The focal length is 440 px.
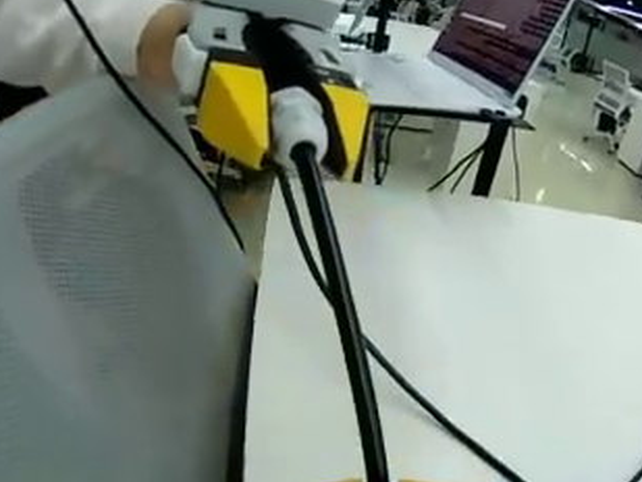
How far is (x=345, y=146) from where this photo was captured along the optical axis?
15.9 centimetres

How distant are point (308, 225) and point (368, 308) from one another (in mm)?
159

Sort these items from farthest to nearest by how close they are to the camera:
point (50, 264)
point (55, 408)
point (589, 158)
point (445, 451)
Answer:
point (589, 158), point (445, 451), point (50, 264), point (55, 408)

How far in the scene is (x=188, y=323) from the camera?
12.92 inches

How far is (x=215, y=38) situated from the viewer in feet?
0.577

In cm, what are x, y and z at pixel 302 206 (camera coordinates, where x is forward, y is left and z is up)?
(58.0, 2.5, 4.5)

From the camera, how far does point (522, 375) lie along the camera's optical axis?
1.193 ft

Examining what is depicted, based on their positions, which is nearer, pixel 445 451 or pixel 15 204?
pixel 15 204

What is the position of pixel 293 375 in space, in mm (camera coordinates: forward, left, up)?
(351, 24, -110)

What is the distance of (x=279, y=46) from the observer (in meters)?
0.193

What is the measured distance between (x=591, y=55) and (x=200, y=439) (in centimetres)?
603.3

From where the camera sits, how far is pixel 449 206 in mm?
625

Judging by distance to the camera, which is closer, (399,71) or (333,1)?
(333,1)

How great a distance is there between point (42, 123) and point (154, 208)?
4.54 inches

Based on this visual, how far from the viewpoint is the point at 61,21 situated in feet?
0.878

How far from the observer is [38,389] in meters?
0.187

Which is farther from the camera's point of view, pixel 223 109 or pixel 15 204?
pixel 15 204

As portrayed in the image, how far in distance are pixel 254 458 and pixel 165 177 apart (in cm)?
22.5

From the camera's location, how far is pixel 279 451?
0.289m

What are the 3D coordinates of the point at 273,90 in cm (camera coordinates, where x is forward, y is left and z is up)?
(18.8, 2.3, 6.7)

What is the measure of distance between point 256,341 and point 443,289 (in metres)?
0.211

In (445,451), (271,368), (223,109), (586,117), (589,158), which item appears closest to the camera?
(223,109)

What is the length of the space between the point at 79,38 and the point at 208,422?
0.312 metres
